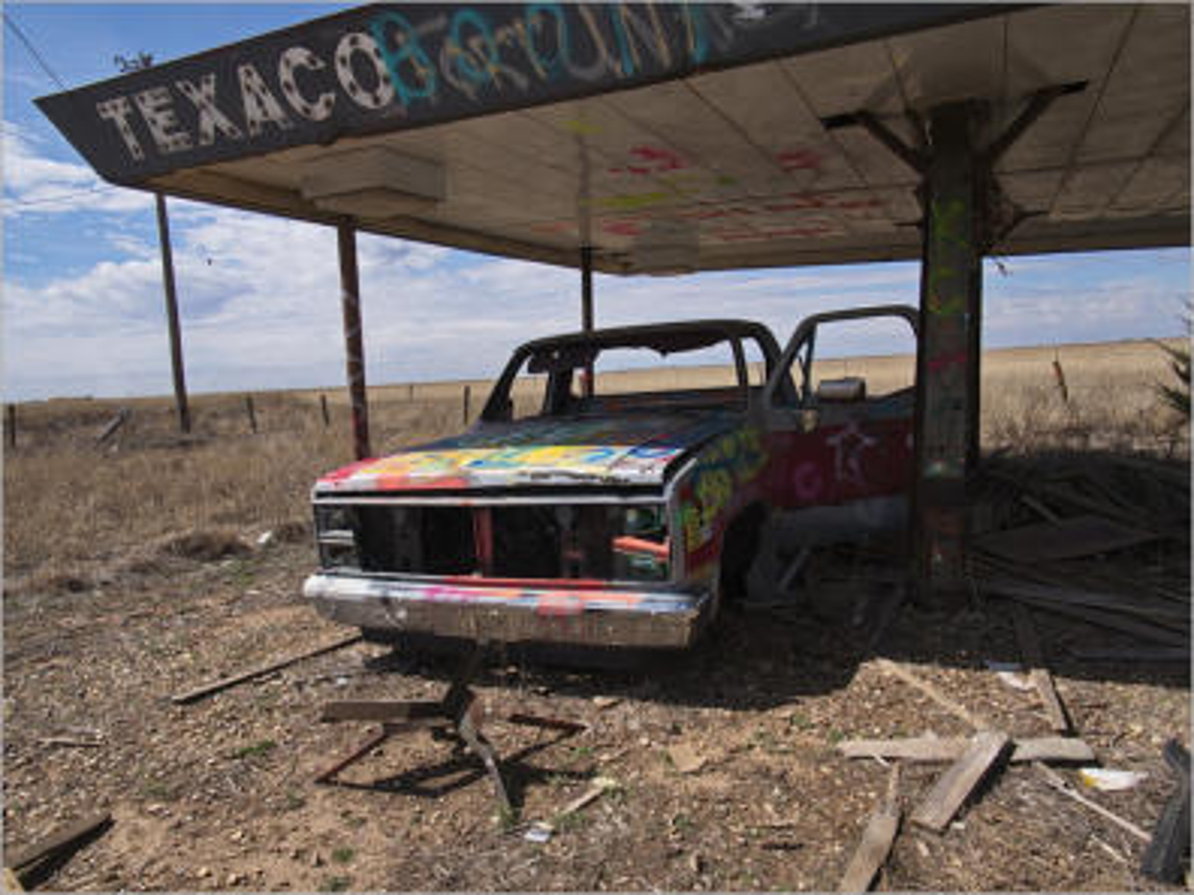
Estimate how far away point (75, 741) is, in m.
3.10
